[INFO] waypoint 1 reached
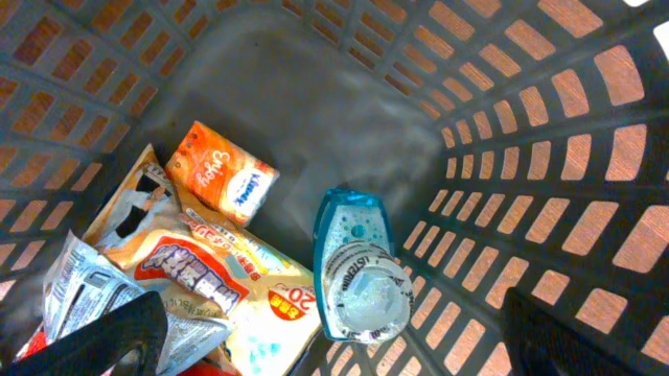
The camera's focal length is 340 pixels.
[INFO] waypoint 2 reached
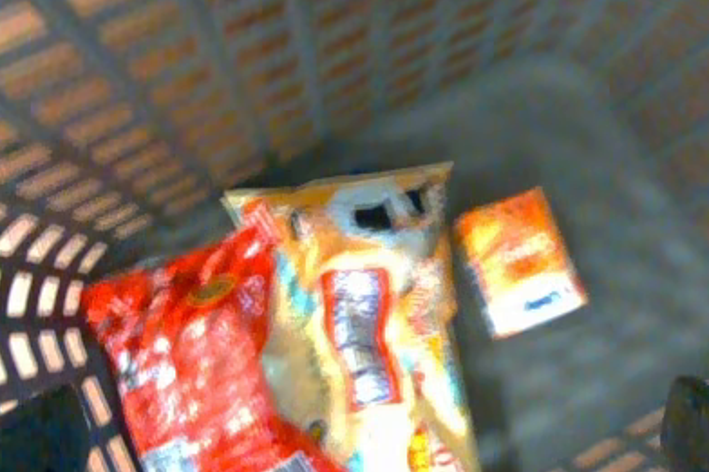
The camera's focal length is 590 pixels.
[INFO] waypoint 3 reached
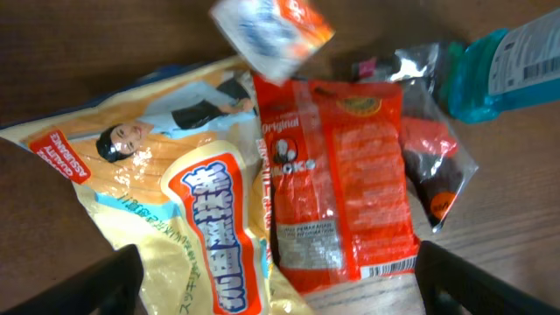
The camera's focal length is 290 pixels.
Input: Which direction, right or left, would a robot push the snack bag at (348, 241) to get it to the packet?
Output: left
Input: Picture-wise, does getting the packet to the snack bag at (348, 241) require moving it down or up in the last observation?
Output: down
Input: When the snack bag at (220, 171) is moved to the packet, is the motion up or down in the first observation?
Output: down
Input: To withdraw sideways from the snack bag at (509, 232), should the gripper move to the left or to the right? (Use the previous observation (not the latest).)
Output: left
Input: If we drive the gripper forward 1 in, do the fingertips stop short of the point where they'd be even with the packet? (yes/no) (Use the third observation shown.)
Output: yes
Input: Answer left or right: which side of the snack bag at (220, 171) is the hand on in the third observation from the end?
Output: right
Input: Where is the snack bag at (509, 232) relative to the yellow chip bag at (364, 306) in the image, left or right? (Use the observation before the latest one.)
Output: right
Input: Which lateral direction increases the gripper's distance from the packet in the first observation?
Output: right
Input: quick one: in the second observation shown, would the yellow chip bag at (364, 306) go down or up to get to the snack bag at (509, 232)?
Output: up
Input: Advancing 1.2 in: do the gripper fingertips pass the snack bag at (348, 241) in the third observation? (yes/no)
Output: no
